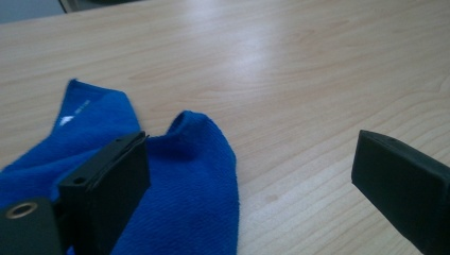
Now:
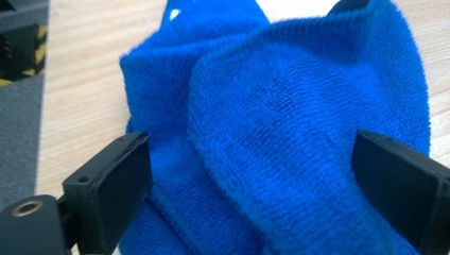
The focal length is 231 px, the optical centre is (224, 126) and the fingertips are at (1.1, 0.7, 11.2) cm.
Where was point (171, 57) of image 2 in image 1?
[35, 176]
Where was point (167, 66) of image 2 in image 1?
[31, 183]
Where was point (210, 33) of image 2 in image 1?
[81, 146]
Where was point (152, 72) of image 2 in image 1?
[16, 190]
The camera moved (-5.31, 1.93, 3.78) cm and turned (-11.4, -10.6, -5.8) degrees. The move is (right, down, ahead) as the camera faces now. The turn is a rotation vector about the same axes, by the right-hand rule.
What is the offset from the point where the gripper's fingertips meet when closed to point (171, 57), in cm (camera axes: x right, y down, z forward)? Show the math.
In image 1: (35, 176)
Lens distortion: small
Without the rotation = (35, 176) rotated by (11.4, 10.6, 5.8) degrees = (98, 111)
Parallax in x = 98 - 171 = -73 px
Pixels from centre = 98 - 224 = -126 px
Depth = (focal length × move right - pixels from centre × move ahead) / parallax = (231 × (-5.31) - (-126) × 3.78) / (-73) = (-1226.61 - (-476.28)) / (-73) = -750.33 / (-73) = 10.3 cm
Right of the camera = (x - centre x) × depth / focal length = (171 - 224) × 10.3 / 231 = -2.4 cm
Down from the camera = (y - centre y) × depth / focal length = (57 - 126) × 10.3 / 231 = -3.1 cm
Offset = (right, down, depth) - fingertips = (-2.4, -3.1, 10.3) - (1.1, 0.7, 11.2) = (-3.5, -3.8, -0.9) cm
Between the fingers? no
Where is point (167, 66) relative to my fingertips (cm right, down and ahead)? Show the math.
In image 1: (31, 183)
Lens distortion: small
Without the rotation = (31, 183) rotated by (11.4, 10.6, 5.8) degrees = (95, 117)
Parallax in x = 95 - 167 = -72 px
Pixels from centre = 95 - 224 = -129 px
Depth = (focal length × move right - pixels from centre × move ahead) / parallax = (231 × (-5.31) - (-129) × 3.78) / (-72) = (-1226.61 - (-487.62)) / (-72) = -738.99 / (-72) = 10.3 cm
Right of the camera = (x - centre x) × depth / focal length = (167 - 224) × 10.3 / 231 = -2.5 cm
Down from the camera = (y - centre y) × depth / focal length = (66 - 126) × 10.3 / 231 = -2.7 cm
Offset = (right, down, depth) - fingertips = (-2.5, -2.7, 10.3) - (1.1, 0.7, 11.2) = (-3.6, -3.4, -0.9) cm
Between the fingers? no
